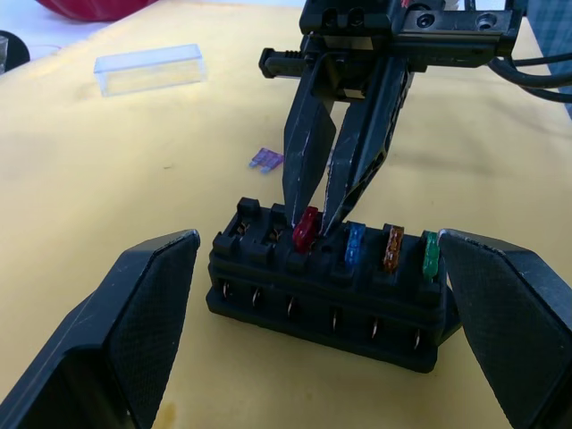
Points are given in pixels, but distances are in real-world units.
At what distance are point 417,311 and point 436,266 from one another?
0.057 ft

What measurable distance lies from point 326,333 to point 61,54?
0.456 m

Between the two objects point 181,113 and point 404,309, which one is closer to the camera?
point 404,309

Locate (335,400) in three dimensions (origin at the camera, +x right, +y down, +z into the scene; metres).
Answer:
(0.019, 0.071, 0.130)

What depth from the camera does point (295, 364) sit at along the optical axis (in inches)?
5.57

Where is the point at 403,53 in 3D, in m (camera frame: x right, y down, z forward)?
(0.047, -0.062, 0.138)

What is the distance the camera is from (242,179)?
227 millimetres

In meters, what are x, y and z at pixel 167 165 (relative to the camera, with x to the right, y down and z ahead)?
(-0.081, -0.031, 0.241)

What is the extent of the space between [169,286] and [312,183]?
8.9 centimetres

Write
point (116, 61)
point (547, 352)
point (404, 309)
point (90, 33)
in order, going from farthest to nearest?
point (90, 33) → point (116, 61) → point (404, 309) → point (547, 352)

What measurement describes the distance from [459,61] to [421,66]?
0.047 ft

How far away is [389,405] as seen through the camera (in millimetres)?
127

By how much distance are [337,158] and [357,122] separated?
0.015m

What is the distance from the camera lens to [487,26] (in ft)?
0.415

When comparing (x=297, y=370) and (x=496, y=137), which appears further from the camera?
(x=496, y=137)

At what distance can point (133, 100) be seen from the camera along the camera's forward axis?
12.40 inches

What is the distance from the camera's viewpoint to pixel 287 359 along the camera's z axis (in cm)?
14.3

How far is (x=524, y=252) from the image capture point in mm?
75

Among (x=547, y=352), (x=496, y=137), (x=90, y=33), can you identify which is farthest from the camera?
(x=90, y=33)

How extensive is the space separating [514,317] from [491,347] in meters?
0.012

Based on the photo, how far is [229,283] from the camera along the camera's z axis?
150mm

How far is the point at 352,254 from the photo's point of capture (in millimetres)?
134
